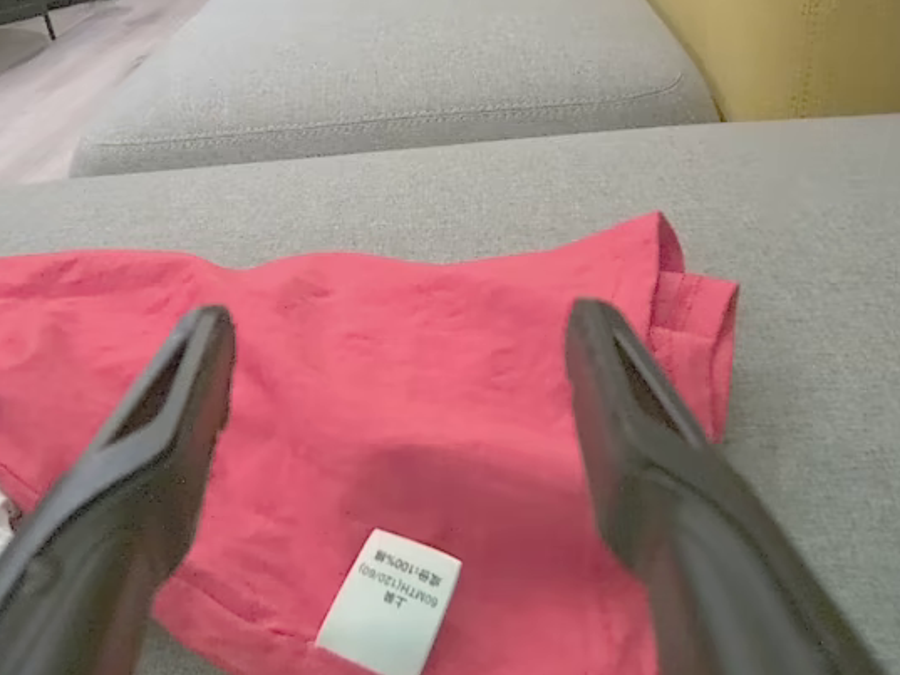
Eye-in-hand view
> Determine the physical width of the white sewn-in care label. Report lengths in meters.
That'd be about 0.025 m.
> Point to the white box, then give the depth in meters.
I can't find the white box in this picture.
